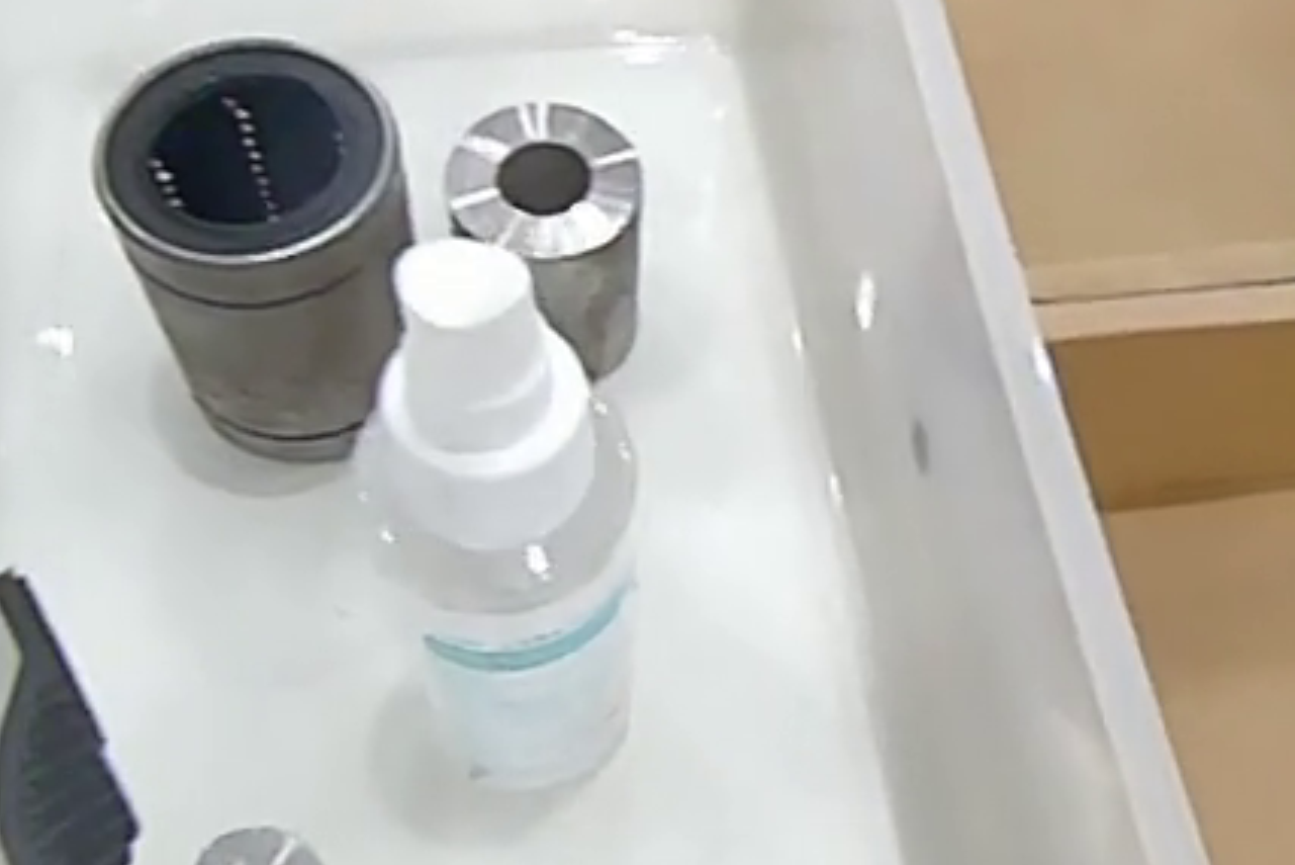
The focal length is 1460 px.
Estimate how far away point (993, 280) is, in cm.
22.7
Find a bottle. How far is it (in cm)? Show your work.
Location: (498, 471)
Edge pixels: (380, 512), (632, 512)
Size in the image = 632 − 380 = 252 px
Actual size ≈ 3.4 cm
Depth = focal length × actual size / size in the image = 1460 × 3.4 / 252 = 19.7 cm
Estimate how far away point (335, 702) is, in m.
0.28
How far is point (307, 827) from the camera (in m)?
0.27
